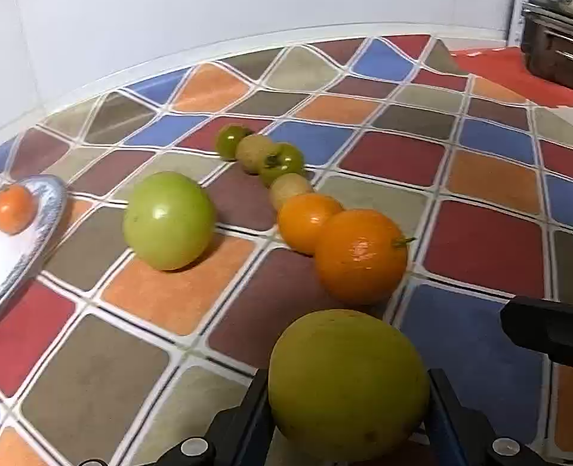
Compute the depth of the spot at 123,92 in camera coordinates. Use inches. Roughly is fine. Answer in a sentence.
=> Relative to the camera, the spot at 123,92 sits at a depth of 14 inches.
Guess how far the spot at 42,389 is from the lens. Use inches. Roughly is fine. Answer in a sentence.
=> From where the picture was taken, the spot at 42,389 is about 6 inches away.
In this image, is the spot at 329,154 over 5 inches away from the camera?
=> Yep
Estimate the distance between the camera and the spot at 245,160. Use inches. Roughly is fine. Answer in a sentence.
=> The scene depth at the spot at 245,160 is 10 inches.
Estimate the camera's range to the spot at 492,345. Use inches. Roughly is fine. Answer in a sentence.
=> Along the camera's viewing axis, the spot at 492,345 is 5 inches out.
